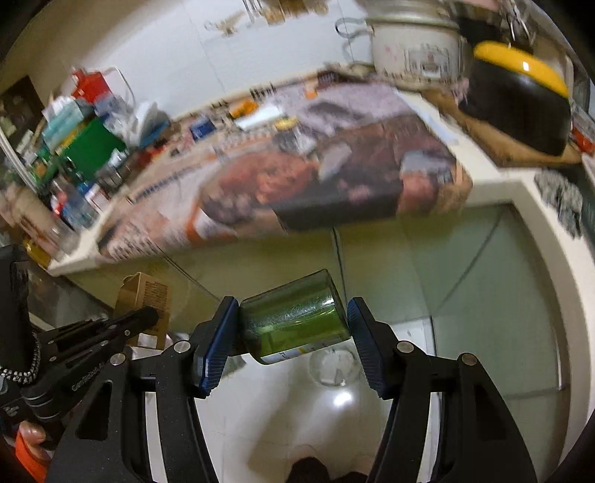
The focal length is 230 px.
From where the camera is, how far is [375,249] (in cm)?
37.3

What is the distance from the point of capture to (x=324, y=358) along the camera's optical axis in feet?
2.50

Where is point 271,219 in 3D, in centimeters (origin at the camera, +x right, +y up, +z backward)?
(-2.5, 3.4, -29.1)

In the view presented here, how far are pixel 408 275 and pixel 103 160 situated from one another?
3.129ft

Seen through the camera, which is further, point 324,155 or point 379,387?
point 324,155

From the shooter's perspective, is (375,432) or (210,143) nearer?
(210,143)

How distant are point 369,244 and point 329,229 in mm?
80

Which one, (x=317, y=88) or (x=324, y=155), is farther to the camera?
(x=317, y=88)

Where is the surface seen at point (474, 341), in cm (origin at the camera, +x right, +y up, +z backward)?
(47.9, -24.9, -41.3)

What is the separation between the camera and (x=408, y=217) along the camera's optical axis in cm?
27.4

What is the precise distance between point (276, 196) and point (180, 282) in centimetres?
35.9

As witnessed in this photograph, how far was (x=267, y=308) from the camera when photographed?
11.2cm

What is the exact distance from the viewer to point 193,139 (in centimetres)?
55.3

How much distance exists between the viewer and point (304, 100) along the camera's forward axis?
50.3 centimetres

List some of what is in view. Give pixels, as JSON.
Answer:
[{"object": "rice cooker", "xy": [412, 47]}, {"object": "black-and-yellow pot", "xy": [517, 107]}, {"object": "cardboard box", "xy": [144, 292]}, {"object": "clear jar", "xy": [334, 364]}, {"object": "green glass bottle", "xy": [293, 315]}]

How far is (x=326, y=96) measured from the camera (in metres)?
0.49

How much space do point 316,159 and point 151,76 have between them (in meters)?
0.73

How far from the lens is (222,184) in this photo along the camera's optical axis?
0.36 metres
